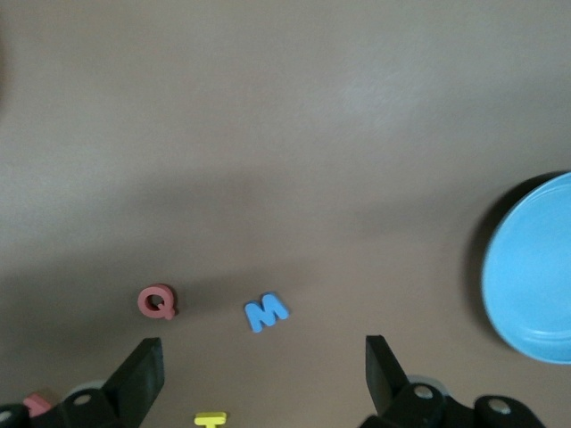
Query: How much lateral travel brings the tool tip in line with the blue plate @ (526, 274), in metres?
Result: Just about 0.252 m right.
Query: how far do the fingers have to go forward to get to the teal letter @ (272, 308)
Measure in metres.
Result: About 0.168 m, forward only.
Query: depth from camera for the blue plate @ (526, 274)
Measure in metres.
Result: The blue plate @ (526, 274) sits about 0.342 m away.
Query: Is the gripper pointing at the teal letter @ (272, 308) tightly enough, meaning within 0.02 m?
Result: No
